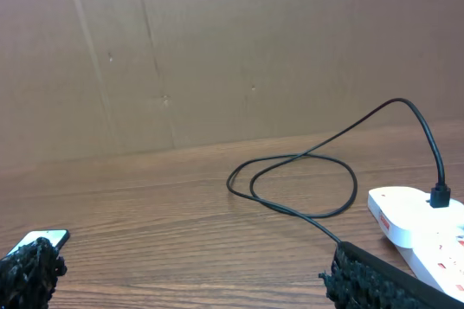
* **fingertips to the white adapter:** 267 mm
* **gripper lateral delta to the phone near (x=58, y=235):** Left: 210 mm
* **the phone near (x=58, y=235) along-axis offset from the fingertips:** 253 mm
